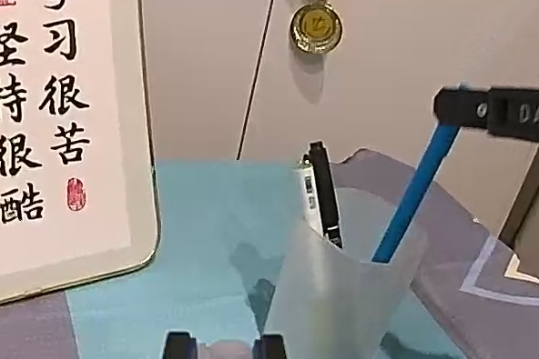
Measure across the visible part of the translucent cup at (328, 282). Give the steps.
Real size ≈ 6.8 cm
Edge pixels: (283, 262), (392, 312)
Size in pixels = √((392 - 283)² + (312 - 262)²) = 120 px
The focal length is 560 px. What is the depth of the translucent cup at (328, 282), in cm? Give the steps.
Distance = focal length · real size / size in pixels = 560 · 6.8 / 120 = 31.7 cm
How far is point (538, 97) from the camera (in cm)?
15.6
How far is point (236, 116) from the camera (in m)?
0.709
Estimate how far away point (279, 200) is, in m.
0.498
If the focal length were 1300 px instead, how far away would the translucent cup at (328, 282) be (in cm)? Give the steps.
Distance = focal length · real size / size in pixels = 1300 · 6.8 / 120 = 73.7 cm
